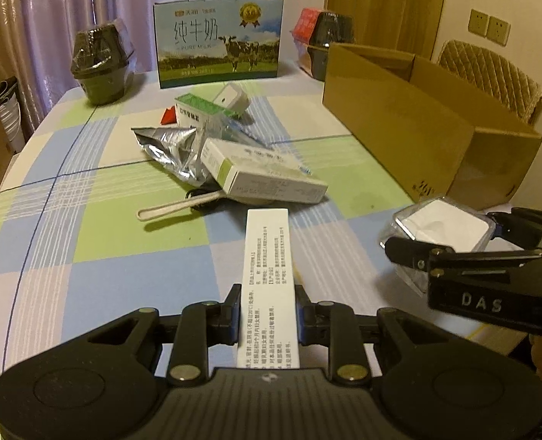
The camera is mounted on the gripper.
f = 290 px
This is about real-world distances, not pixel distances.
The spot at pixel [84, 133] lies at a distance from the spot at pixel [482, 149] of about 59 centimetres.
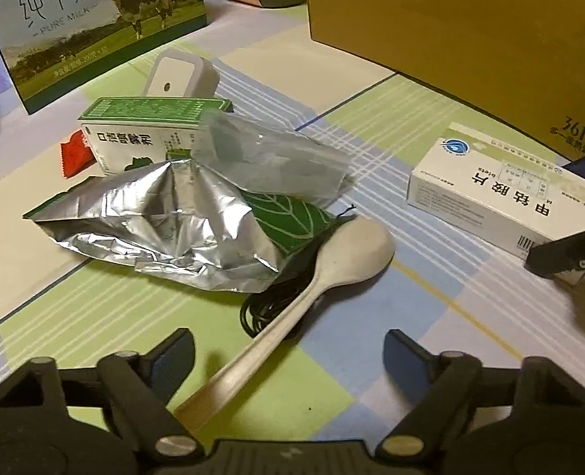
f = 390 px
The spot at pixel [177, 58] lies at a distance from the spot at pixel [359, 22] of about 18 centimetres.
